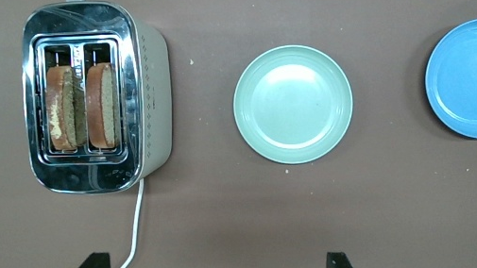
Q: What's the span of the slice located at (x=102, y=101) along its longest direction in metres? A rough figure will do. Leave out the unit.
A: 0.10
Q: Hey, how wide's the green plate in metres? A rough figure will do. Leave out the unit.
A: 0.20
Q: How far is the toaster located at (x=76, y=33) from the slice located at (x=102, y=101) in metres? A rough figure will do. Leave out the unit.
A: 0.10
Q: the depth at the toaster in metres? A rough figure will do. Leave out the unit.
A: 0.46
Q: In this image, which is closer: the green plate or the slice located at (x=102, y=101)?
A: slice
